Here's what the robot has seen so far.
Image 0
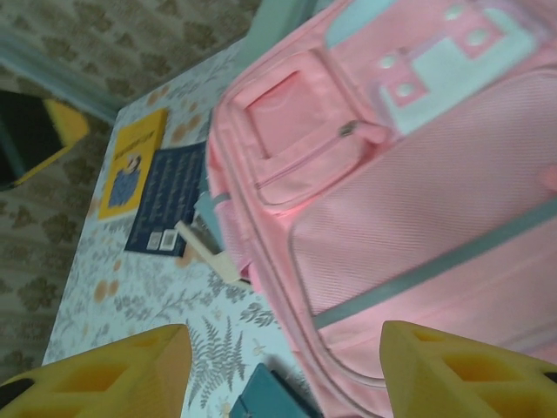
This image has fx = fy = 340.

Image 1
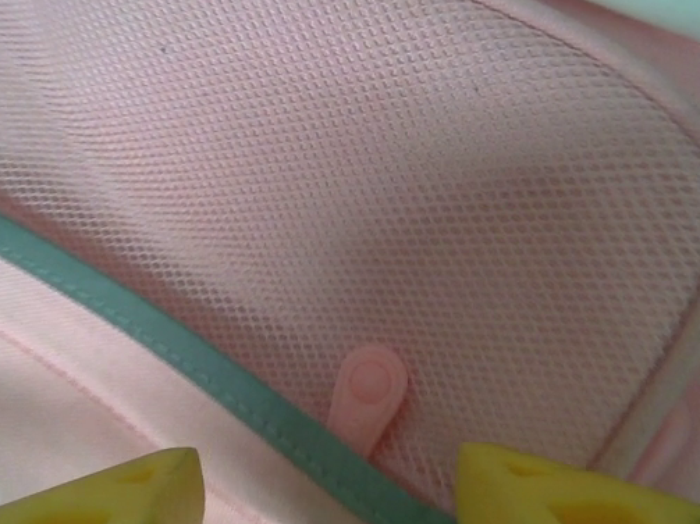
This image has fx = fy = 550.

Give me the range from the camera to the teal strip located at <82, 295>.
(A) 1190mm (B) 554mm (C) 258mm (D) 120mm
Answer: D
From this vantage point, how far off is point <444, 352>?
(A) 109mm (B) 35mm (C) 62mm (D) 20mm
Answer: A
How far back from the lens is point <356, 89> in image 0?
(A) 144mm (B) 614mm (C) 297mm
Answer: C
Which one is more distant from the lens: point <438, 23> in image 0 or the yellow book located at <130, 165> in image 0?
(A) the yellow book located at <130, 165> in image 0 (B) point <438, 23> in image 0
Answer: A
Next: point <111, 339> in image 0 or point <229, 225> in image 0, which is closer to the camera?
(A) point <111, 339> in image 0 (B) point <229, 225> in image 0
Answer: B
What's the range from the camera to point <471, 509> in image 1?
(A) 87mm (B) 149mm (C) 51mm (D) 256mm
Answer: A
